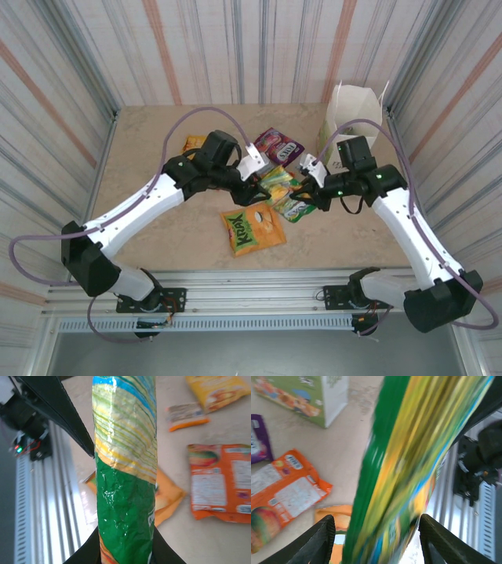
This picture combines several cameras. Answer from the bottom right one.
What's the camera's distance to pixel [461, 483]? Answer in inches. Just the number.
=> 15.7
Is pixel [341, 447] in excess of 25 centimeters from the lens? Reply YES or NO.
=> YES
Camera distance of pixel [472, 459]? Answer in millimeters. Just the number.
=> 382
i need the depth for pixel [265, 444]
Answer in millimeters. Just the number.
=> 330
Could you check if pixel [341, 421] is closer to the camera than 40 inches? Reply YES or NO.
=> YES
